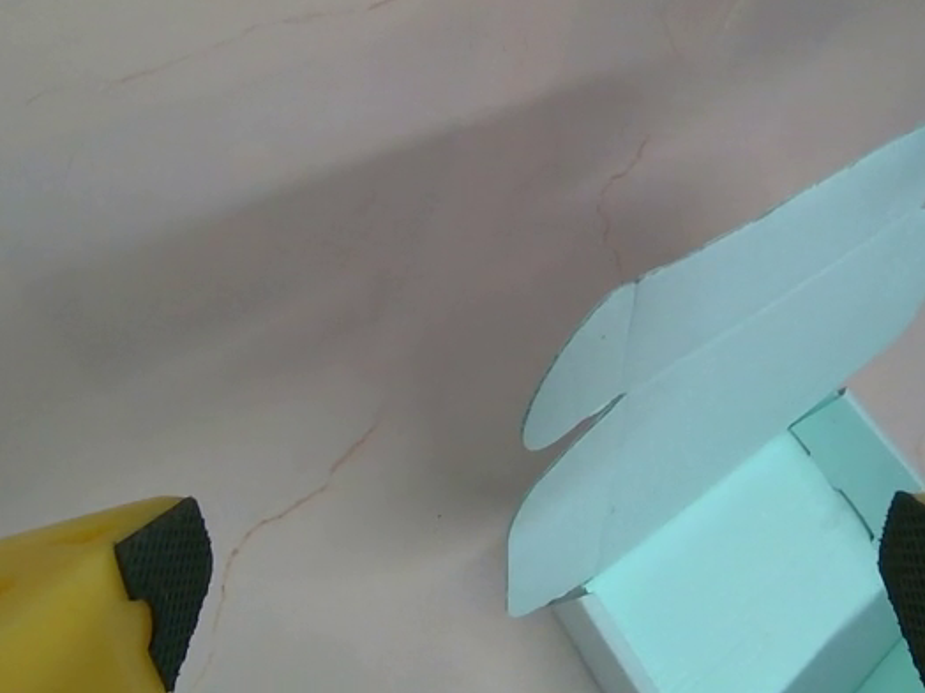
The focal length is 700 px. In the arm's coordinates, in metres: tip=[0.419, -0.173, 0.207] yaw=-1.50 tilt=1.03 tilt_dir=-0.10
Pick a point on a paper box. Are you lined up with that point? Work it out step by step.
Paper box: pixel (699, 538)
Going straight down, the gripper lands at: (404, 642)
Offset right in the picture: about 0.121 m
Offset up in the picture: about 0.042 m
Picture right, in the arm's axes = (cos(yaw), sin(yaw)) = (cos(-1.50), sin(-1.50)) = (0.071, -0.997)
Picture up, in the arm's axes = (-sin(yaw), cos(yaw)) = (0.997, 0.071)
Move = offset right * picture right + offset up * picture up = 0.121 * (0.071, -0.997) + 0.042 * (0.997, 0.071) = (0.050, -0.118) m
New position = tip + move = (0.419, -0.173) + (0.050, -0.118) = (0.469, -0.291) m
Distance to move = sqrt(0.050^2 + (-0.118)^2) = 0.128 m
Lined up (within 0.02 m)? 0.128 >= 0.02, so no
